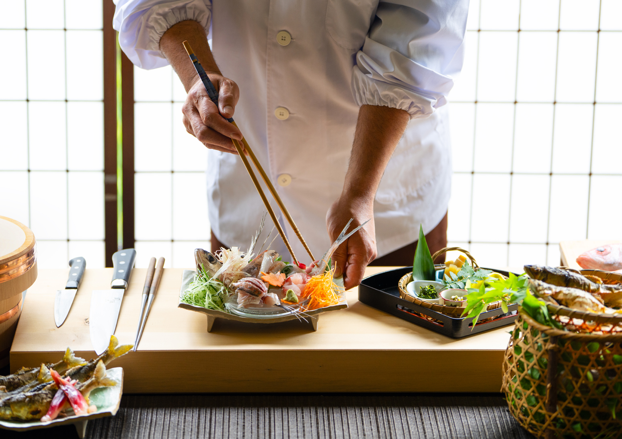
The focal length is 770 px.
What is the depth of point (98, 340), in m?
0.961
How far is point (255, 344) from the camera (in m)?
0.954
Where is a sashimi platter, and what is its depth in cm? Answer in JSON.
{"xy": [262, 285], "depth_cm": 97.5}
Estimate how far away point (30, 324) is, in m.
0.998
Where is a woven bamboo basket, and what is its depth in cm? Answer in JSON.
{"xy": [438, 306], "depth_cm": 98.5}
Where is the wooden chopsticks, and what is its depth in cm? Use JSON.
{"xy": [256, 162], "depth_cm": 105.5}
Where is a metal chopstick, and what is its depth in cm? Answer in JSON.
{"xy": [150, 298], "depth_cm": 106.2}
